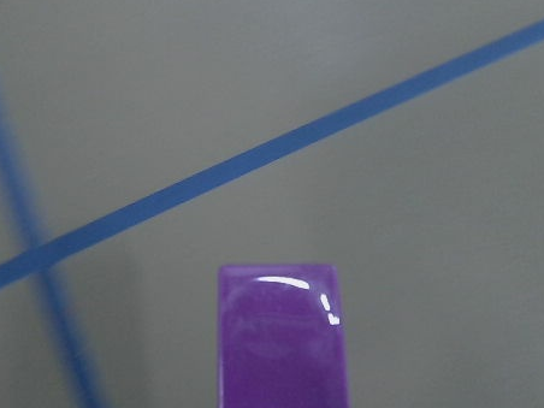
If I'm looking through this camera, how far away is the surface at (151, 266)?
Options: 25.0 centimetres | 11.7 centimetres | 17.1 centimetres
25.0 centimetres
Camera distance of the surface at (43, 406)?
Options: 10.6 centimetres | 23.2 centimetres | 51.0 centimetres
23.2 centimetres
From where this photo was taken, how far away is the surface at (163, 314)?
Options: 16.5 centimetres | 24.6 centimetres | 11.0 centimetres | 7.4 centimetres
24.6 centimetres
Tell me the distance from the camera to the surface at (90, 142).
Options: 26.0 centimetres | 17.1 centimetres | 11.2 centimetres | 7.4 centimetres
26.0 centimetres
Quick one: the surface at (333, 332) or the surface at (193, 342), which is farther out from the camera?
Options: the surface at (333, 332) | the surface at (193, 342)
the surface at (193, 342)
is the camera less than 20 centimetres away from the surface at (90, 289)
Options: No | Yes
No
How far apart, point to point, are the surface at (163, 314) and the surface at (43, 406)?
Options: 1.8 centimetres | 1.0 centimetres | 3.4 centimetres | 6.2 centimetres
6.2 centimetres
